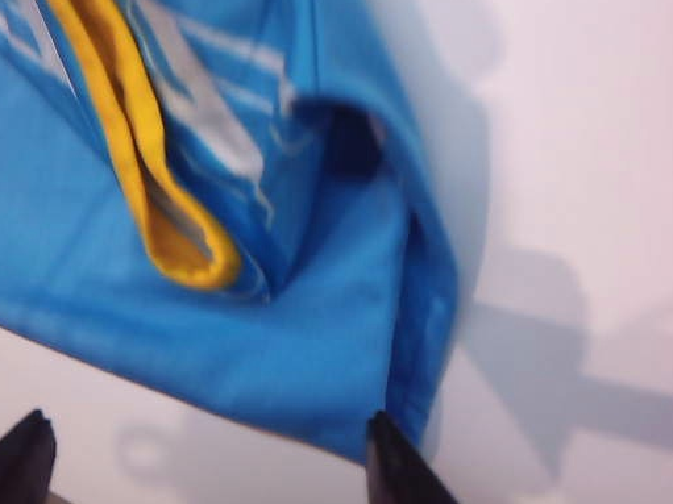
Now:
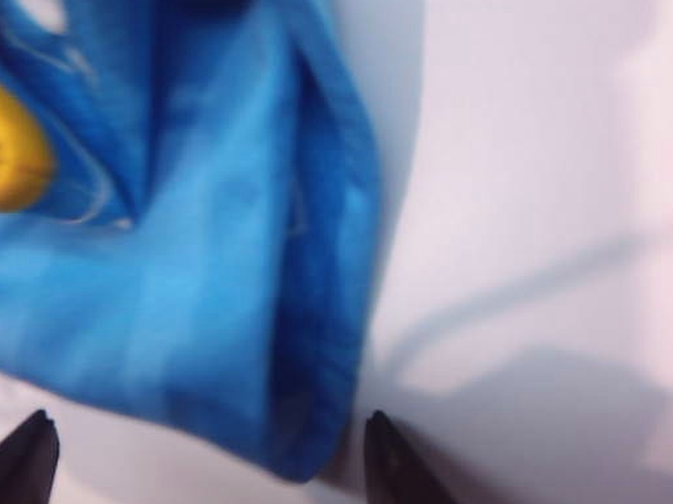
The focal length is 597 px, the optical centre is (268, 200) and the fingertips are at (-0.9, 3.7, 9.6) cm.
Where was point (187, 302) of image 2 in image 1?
[318, 357]
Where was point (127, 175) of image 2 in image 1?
[275, 270]
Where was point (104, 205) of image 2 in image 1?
[260, 289]
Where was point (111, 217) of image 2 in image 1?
[261, 296]
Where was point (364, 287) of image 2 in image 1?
[439, 361]
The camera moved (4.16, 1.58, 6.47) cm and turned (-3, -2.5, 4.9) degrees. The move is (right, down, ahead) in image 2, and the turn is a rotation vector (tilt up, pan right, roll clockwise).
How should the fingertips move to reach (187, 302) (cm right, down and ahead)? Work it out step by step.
In image 1: (318, 357)
Lens distortion: small
Without the rotation = (318, 357) rotated by (3, 2.5, -4.9) degrees = (355, 319)
Shift in x = 355 - 187 = 168 px
Pixels from centre = 355 - 268 = 87 px
Depth = (focal length * move right - pixels from centre * move ahead) / shift = (597 * 4.16 - 87 * 6.47) / 168 = (2483.52 - 562.89) / 168 = 1920.63 / 168 = 11.4 cm
Right of the camera = (x - centre x) * depth / focal length = (187 - 268) * 11.4 / 597 = -1.5 cm
Down from the camera = (y - centre y) * depth / focal length = (302 - 200) * 11.4 / 597 = 1.9 cm
Offset = (right, down, depth) - fingertips = (-1.5, 1.9, 11.4) - (-0.9, 3.7, 9.6) = (-0.6, -1.8, 1.8) cm
Would closing now pinch that exact spot? no
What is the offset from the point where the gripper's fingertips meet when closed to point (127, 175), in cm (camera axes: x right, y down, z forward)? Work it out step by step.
In image 1: (275, 270)
Lens distortion: small
Without the rotation = (275, 270) rotated by (3, 2.5, -4.9) degrees = (306, 237)
Shift in x = 306 - 127 = 179 px
Pixels from centre = 306 - 268 = 38 px
Depth = (focal length * move right - pixels from centre * move ahead) / shift = (597 * 4.16 - 38 * 6.47) / 179 = (2483.52 - 245.86) / 179 = 2237.66 / 179 = 12.5 cm
Right of the camera = (x - centre x) * depth / focal length = (127 - 268) * 12.5 / 597 = -3.0 cm
Down from the camera = (y - centre y) * depth / focal length = (175 - 200) * 12.5 / 597 = -0.5 cm
Offset = (right, down, depth) - fingertips = (-3.0, -0.5, 12.5) - (-0.9, 3.7, 9.6) = (-2.1, -4.2, 2.9) cm
Would closing now pinch that exact spot? no
